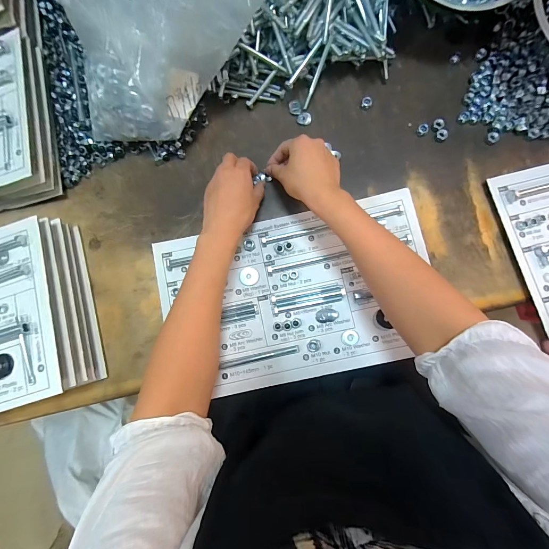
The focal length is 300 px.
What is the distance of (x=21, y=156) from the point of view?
0.419m

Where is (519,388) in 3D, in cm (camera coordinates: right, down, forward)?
(19.2, 8.9, 23.2)

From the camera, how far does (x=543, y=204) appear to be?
0.437m

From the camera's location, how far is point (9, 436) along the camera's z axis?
1237 mm

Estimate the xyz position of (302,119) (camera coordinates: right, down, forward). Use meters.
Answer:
(0.045, -0.250, 0.477)

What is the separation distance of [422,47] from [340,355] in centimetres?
50.9

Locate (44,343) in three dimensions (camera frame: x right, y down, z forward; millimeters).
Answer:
(-289, 87, 372)

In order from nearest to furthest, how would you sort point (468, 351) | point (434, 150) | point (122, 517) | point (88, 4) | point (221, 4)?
point (122, 517), point (468, 351), point (88, 4), point (221, 4), point (434, 150)

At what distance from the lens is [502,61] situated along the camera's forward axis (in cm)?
46.1

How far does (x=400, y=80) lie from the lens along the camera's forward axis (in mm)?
480

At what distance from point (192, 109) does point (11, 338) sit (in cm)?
38.7

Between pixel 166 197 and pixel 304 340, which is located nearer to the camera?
pixel 304 340

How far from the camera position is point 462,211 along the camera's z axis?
1.466 feet

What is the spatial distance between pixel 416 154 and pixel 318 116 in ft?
0.545

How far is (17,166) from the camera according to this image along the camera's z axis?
0.420 metres

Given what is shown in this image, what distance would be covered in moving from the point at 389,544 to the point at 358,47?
1.890ft

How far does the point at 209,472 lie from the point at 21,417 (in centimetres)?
33.1

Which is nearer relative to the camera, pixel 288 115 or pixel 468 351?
pixel 468 351

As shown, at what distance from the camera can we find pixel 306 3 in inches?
17.13

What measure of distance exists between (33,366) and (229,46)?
0.493m

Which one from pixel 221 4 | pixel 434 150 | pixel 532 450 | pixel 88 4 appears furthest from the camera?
pixel 434 150

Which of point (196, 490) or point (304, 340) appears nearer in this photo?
point (196, 490)

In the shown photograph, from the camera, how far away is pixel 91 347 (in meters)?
0.430
